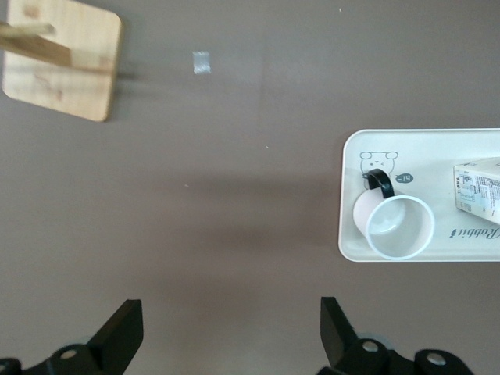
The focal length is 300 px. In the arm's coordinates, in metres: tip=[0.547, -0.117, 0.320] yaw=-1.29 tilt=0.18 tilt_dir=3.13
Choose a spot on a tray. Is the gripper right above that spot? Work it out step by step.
Tray: at (352, 196)
Spot straight below the gripper: (256, 176)
Gap right in the image ≈ 0.155 m
Gap up in the image ≈ -0.033 m
Image right, in the arm's axes = (cos(yaw), sin(yaw)) = (cos(-1.29), sin(-1.29)) = (0.277, -0.961)
Image up, in the arm's axes = (-sin(yaw), cos(yaw)) = (0.961, 0.277)
Move = gap right * image right + gap up * image up = 0.155 * (0.277, -0.961) + (-0.033) * (0.961, 0.277) = (0.011, -0.158) m
Goal = tip + move = (0.547, -0.117) + (0.011, -0.158) = (0.558, -0.275) m
Distance to move = sqrt(0.011^2 + (-0.158)^2) = 0.158 m
Lined up (within 0.02 m)? 0.158 >= 0.02, so no
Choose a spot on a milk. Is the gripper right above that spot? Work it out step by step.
Milk: at (478, 188)
Spot straight below the gripper: (256, 176)
Gap right in the image ≈ 0.322 m
Gap up in the image ≈ -0.011 m
Image right, in the arm's axes = (cos(yaw), sin(yaw)) = (cos(-1.29), sin(-1.29)) = (0.277, -0.961)
Image up, in the arm's axes = (-sin(yaw), cos(yaw)) = (0.961, 0.277)
Move = gap right * image right + gap up * image up = 0.322 * (0.277, -0.961) + (-0.011) * (0.961, 0.277) = (0.079, -0.312) m
Goal = tip + move = (0.547, -0.117) + (0.079, -0.312) = (0.626, -0.429) m
Distance to move = sqrt(0.079^2 + (-0.312)^2) = 0.322 m
Lined up (within 0.02 m)? 0.322 >= 0.02, so no
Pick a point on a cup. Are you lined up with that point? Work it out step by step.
Cup: at (398, 227)
Spot straight below the gripper: (256, 176)
Gap right in the image ≈ 0.232 m
Gap up in the image ≈ -0.087 m
Image right, in the arm's axes = (cos(yaw), sin(yaw)) = (cos(-1.29), sin(-1.29)) = (0.277, -0.961)
Image up, in the arm's axes = (-sin(yaw), cos(yaw)) = (0.961, 0.277)
Move = gap right * image right + gap up * image up = 0.232 * (0.277, -0.961) + (-0.087) * (0.961, 0.277) = (-0.019, -0.247) m
Goal = tip + move = (0.547, -0.117) + (-0.019, -0.247) = (0.528, -0.364) m
Distance to move = sqrt((-0.019)^2 + (-0.247)^2) = 0.248 m
Lined up (within 0.02 m)? 0.248 >= 0.02, so no
